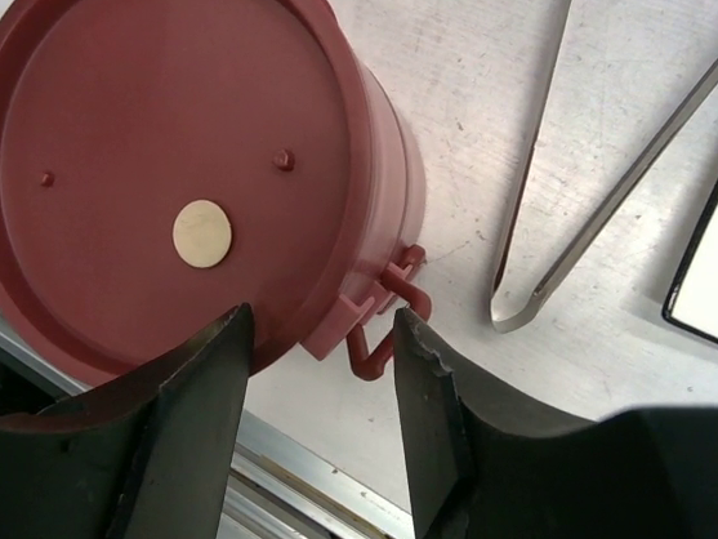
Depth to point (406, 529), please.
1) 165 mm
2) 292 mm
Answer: 2) 292 mm
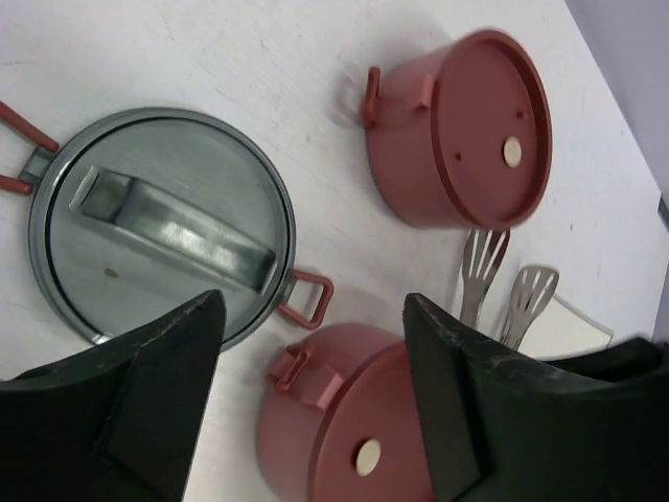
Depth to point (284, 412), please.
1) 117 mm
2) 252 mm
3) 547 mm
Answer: 2) 252 mm
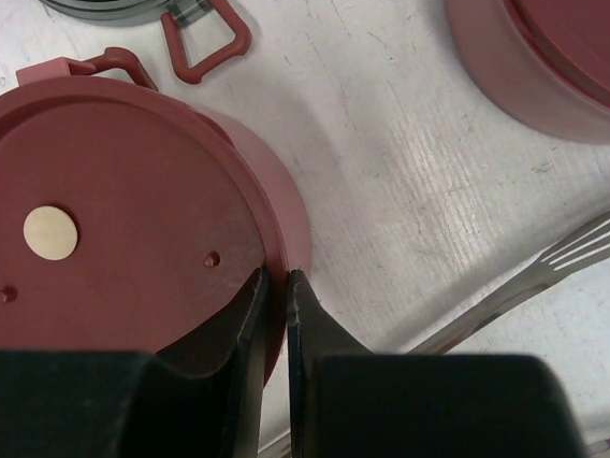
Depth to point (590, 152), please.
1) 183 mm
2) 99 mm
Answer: 1) 183 mm
